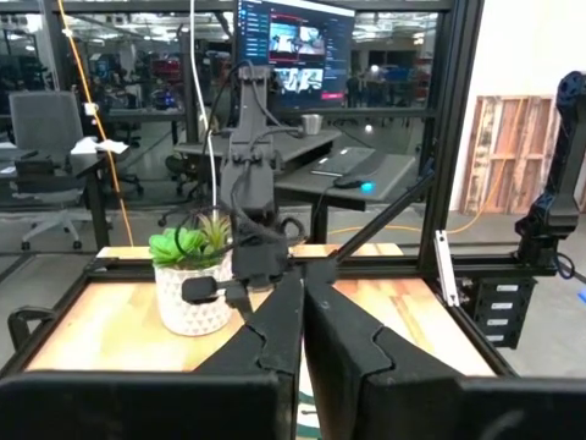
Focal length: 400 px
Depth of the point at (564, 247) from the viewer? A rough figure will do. About 304 cm.
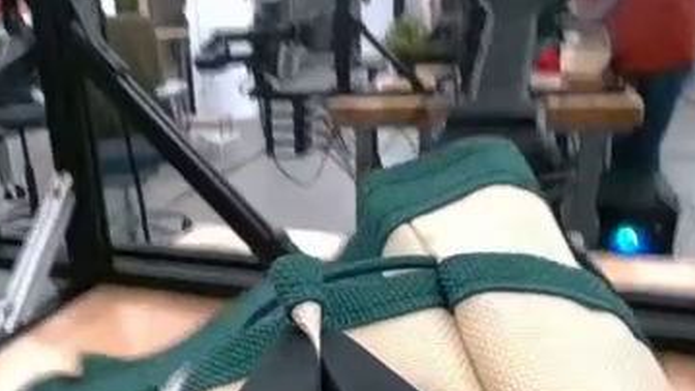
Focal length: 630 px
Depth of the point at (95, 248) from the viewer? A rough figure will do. About 57 cm.
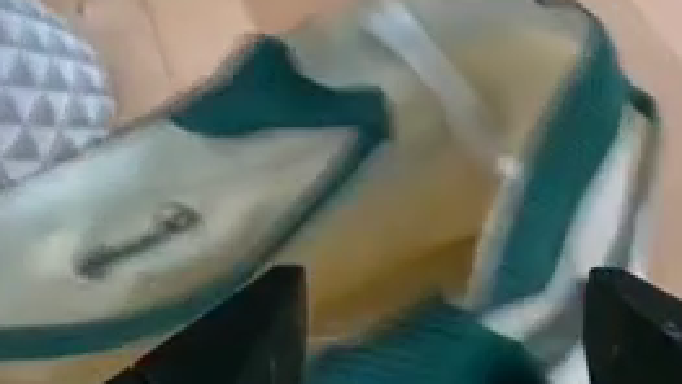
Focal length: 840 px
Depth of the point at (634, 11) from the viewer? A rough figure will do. About 32 cm.
